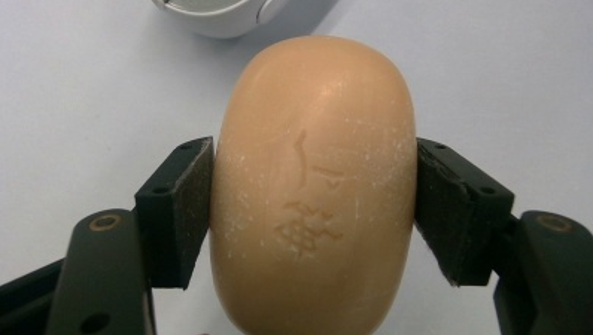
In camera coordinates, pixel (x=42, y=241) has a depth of 18.6 cm.
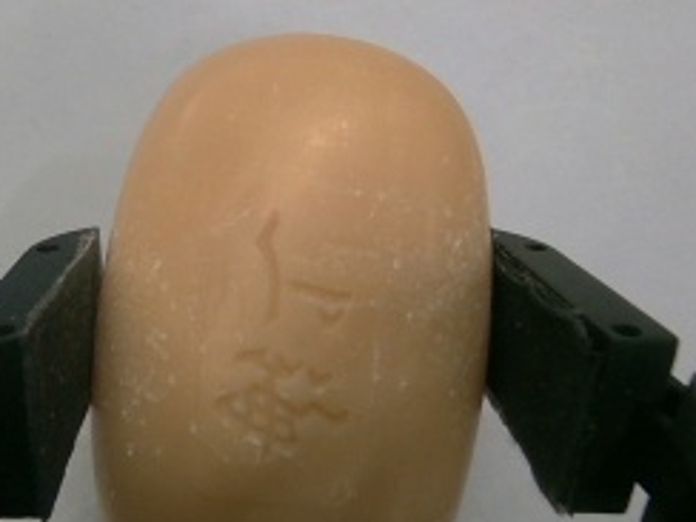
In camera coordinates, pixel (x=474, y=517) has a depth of 14.1 cm.
